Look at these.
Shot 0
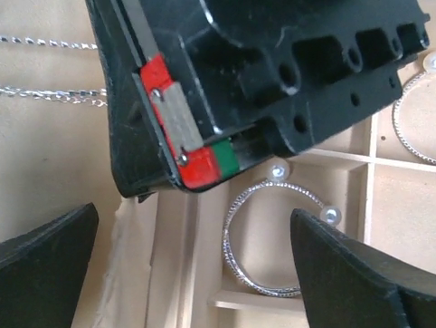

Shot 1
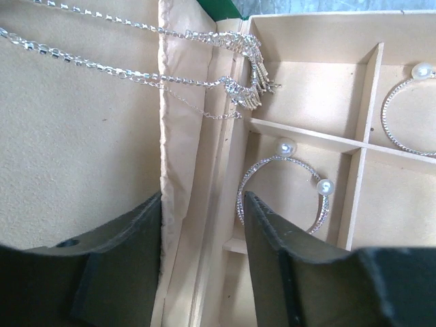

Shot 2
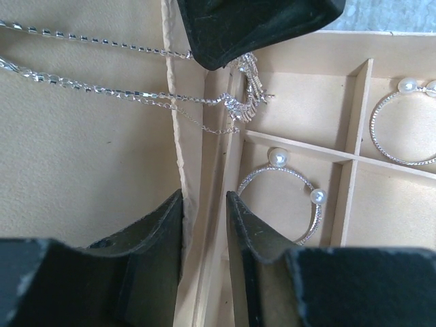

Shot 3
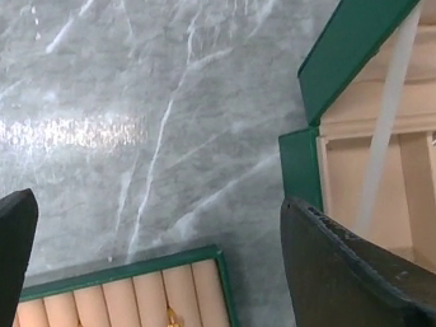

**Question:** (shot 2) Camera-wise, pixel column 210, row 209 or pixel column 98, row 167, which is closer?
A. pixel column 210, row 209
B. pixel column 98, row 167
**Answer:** B

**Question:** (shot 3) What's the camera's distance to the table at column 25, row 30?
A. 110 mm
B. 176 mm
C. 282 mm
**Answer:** C

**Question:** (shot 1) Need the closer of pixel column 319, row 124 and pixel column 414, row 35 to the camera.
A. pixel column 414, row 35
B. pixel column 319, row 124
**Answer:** A

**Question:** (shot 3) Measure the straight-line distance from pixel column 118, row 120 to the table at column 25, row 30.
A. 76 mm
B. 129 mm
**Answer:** A

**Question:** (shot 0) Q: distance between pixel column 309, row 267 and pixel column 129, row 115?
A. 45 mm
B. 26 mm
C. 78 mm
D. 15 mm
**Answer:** C

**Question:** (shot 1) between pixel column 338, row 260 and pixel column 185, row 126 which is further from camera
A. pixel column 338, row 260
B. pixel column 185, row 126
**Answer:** B

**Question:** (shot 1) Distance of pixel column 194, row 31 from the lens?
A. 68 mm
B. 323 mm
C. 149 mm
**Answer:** C

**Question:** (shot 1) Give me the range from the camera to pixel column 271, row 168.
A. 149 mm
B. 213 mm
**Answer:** B

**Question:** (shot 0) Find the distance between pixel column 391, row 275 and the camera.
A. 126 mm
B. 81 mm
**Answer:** B

